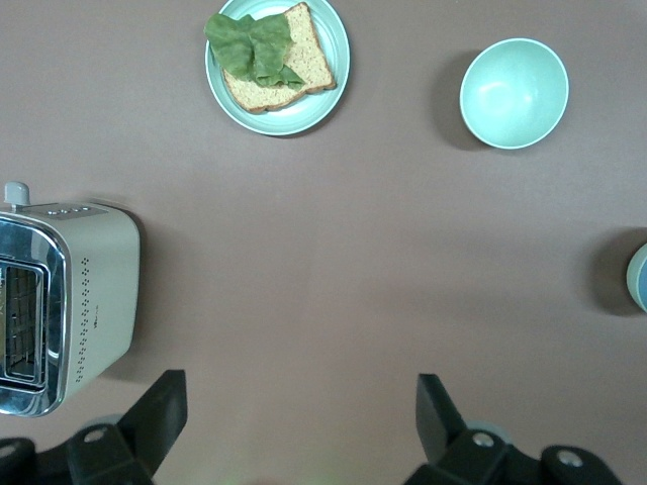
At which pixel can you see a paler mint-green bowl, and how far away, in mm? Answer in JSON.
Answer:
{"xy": [514, 93], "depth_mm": 535}

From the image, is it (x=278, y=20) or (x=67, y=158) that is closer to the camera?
(x=278, y=20)

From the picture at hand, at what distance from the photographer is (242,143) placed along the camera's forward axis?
1.907ft

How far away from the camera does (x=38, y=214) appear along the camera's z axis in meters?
0.46

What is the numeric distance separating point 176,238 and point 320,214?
23.1 cm

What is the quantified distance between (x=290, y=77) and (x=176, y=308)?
39.7cm

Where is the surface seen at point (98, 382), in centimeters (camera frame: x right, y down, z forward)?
(-39.0, 23.2, 66.4)

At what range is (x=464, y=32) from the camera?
53.6 centimetres

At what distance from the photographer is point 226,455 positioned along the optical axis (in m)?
0.68

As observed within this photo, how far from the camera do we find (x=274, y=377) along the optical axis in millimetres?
644

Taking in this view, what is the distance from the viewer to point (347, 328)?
24.46 inches

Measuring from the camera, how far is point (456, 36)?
0.54 meters

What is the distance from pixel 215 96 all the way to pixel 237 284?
280 mm

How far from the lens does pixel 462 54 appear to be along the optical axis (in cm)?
54.0

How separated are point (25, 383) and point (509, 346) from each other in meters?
0.67

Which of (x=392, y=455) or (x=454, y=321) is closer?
(x=454, y=321)

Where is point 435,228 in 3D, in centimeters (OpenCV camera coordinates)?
(16.2, -2.7, 58.5)

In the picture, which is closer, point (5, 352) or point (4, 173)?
point (5, 352)
